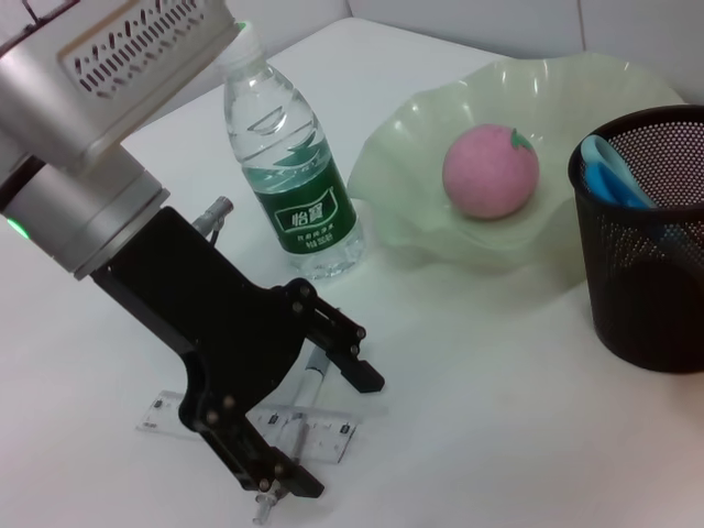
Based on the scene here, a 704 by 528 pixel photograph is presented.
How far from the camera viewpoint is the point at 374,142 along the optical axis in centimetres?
48.8

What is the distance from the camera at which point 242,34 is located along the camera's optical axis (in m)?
0.379

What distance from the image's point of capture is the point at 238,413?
285 millimetres

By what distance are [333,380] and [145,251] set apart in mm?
165

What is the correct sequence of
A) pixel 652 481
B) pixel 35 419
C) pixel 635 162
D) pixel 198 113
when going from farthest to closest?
pixel 198 113
pixel 35 419
pixel 635 162
pixel 652 481

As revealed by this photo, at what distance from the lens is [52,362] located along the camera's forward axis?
19.89 inches

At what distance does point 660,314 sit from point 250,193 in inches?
15.48

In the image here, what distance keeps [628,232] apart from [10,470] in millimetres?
395

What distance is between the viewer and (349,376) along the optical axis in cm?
37.2

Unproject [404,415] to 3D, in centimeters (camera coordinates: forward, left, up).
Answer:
(36.2, -2.4, -8.1)

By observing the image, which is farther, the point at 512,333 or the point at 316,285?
the point at 316,285

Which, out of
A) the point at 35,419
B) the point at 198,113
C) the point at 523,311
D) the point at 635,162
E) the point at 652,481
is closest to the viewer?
the point at 652,481

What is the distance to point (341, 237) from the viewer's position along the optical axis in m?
0.456

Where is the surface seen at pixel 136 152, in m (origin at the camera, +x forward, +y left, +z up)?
(0.770, 0.256, 0.131)

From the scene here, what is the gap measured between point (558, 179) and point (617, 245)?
185mm

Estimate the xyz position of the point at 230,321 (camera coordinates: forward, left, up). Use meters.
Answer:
(0.288, 0.056, -0.024)

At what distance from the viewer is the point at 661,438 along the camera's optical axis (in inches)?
12.07

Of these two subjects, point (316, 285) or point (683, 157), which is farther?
point (316, 285)

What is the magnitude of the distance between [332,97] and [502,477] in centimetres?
49.4

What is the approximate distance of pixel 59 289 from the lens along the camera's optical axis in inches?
23.04

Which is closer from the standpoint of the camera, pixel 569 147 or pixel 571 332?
pixel 571 332

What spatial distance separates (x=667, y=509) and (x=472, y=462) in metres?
0.087

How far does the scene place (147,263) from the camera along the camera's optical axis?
0.879 feet
